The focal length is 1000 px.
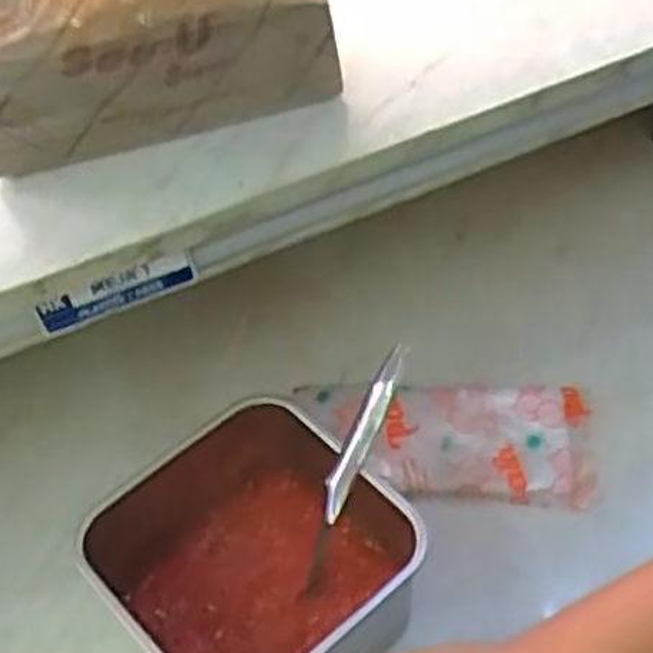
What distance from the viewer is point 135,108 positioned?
0.591 m

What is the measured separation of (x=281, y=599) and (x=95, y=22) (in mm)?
342

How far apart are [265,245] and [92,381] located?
0.232 m

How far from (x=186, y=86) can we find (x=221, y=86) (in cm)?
2.6

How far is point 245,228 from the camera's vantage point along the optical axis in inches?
23.70

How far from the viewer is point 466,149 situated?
0.648 metres

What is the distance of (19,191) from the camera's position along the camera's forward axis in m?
0.599

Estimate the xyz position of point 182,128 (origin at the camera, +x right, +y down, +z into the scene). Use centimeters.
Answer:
(-8.7, -12.0, 61.6)

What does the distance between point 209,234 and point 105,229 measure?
5.9 cm

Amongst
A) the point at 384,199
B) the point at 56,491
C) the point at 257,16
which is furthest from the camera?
the point at 56,491

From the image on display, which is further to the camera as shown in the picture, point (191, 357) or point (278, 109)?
point (191, 357)

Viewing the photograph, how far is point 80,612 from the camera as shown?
63.5cm

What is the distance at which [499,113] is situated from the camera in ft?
2.045

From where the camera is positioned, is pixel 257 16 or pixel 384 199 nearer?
pixel 257 16

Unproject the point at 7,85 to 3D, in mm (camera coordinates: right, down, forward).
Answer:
(-172, -131, 559)

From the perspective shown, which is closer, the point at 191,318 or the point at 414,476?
the point at 414,476

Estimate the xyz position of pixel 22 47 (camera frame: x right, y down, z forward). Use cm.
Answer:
(-16.1, -14.8, 54.6)

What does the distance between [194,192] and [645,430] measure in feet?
1.191

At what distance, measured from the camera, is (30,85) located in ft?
1.840

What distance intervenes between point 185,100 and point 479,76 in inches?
7.04

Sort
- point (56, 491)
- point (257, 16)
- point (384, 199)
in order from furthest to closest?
point (56, 491), point (384, 199), point (257, 16)

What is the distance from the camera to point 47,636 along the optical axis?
2.088 ft

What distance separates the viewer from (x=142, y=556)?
2.064 feet
